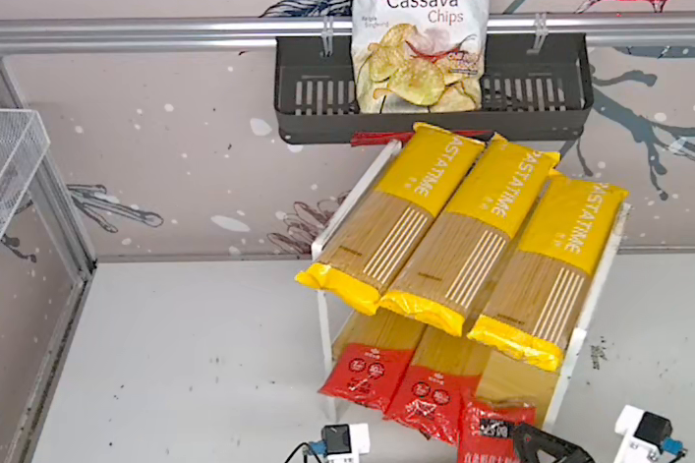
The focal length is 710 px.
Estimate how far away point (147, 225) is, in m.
1.23
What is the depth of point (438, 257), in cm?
73.8
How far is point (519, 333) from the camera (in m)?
0.67
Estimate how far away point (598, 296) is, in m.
0.70
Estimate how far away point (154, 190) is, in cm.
117.7
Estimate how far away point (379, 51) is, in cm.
89.8
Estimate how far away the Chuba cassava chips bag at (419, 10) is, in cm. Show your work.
Endpoints: (351, 8), (487, 11)
Real size ~ 16.7 cm
Size in the image = sqrt((487 - 351)**2 + (11 - 8)**2) = 136 px
Depth = focal length * real size / size in the image = 710 * 16.7 / 136 = 87.2 cm
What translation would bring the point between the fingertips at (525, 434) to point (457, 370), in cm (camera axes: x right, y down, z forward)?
-6.2, -6.0, 10.3
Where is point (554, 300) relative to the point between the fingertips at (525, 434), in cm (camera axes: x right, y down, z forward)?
1.8, -14.1, -5.9
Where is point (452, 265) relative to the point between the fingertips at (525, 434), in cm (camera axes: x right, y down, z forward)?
-8.0, -17.7, -2.7
